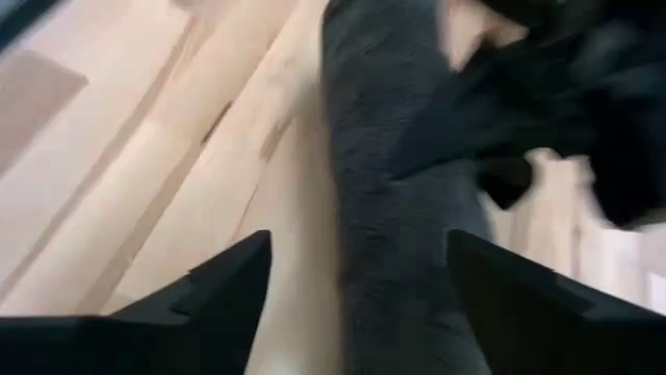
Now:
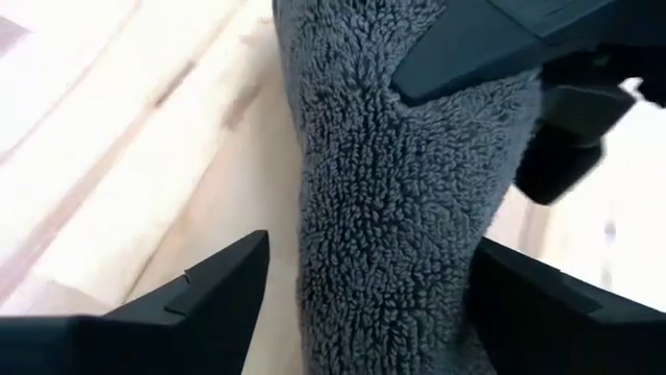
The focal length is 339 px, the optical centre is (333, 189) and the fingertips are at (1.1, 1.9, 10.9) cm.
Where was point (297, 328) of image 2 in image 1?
[338, 326]
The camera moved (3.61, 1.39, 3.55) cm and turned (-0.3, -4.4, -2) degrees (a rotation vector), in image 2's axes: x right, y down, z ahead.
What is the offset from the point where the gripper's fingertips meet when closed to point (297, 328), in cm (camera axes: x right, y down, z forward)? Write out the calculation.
Match in image 1: (338, 326)
Lens distortion: small
Without the rotation = (338, 326) rotated by (0.3, 4.4, 2) degrees = (359, 325)
Disparity in x = 359 − 297 = 62 px
Pixels from centre = 359 − 333 = 26 px
Depth = (focal length × move right − pixels from centre × move ahead) / disparity = (339 × 3.61 − 26 × 3.55) / 62 = (1223.79 − 92.3) / 62 = 1131.49 / 62 = 18.2 cm
Right of the camera = (x − centre x) × depth / focal length = (297 − 333) × 18.2 / 339 = -1.9 cm
Down from the camera = (y − centre y) × depth / focal length = (328 − 189) × 18.2 / 339 = 7.5 cm
From the fingertips = (right, down, depth) − fingertips = (-1.9, 7.5, 18.2) − (1.1, 1.9, 10.9) = (-3.0, 5.6, 7.3) cm
If I closed now, would that point be between the fingertips? no
